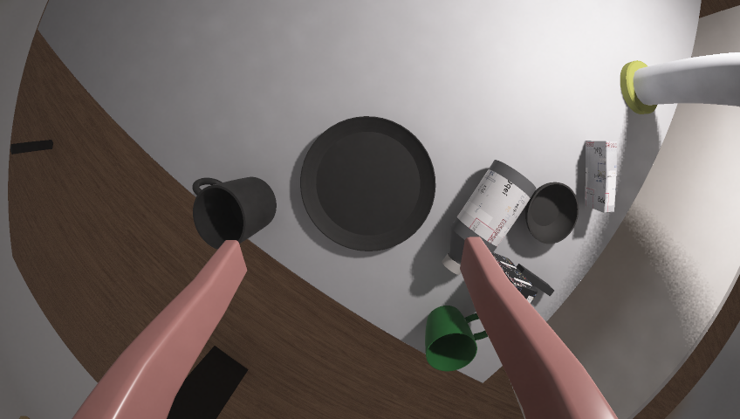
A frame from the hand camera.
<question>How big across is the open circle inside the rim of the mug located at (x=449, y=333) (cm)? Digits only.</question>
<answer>6.8</answer>
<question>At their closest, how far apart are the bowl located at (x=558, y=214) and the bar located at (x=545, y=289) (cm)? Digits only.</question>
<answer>4.6</answer>
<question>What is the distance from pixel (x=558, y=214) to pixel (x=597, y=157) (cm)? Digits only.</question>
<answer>10.4</answer>
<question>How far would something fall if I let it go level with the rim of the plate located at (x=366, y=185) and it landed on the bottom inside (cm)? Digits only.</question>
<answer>1.1</answer>
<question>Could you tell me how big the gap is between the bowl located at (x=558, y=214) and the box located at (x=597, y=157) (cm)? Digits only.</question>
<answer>3.1</answer>
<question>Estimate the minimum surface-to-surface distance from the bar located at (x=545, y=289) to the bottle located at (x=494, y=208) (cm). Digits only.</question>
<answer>6.9</answer>
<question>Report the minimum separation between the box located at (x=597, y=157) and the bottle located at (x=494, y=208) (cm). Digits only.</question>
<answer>11.2</answer>
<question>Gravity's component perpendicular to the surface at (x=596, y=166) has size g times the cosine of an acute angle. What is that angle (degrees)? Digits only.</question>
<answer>90</answer>
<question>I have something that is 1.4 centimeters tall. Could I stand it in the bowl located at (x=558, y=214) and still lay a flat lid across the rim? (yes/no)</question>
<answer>Yes</answer>
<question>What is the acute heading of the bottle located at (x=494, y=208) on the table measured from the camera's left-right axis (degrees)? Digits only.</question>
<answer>58</answer>
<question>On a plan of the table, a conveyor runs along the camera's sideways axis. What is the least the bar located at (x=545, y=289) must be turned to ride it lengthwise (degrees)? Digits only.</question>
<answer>31</answer>
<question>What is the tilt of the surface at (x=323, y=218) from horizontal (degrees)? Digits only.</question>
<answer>28</answer>
